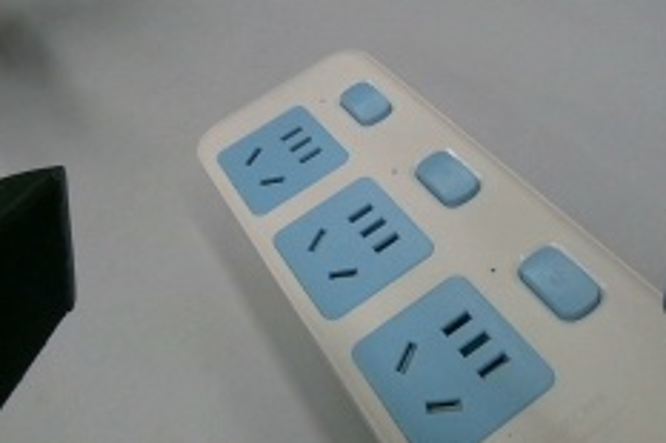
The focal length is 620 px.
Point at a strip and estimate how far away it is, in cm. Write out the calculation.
Position in the image: (415, 270)
Endpoints: (366, 421), (573, 223)
Span in the image = √((573 - 366)² + (421 - 223)²) = 286 px
Real span ≈ 6.9 cm
Depth = focal length · real span / span in the image = 620 · 6.9 / 286 = 15.0 cm
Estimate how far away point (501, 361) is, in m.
0.135
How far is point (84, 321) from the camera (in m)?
0.212
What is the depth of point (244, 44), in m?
0.294
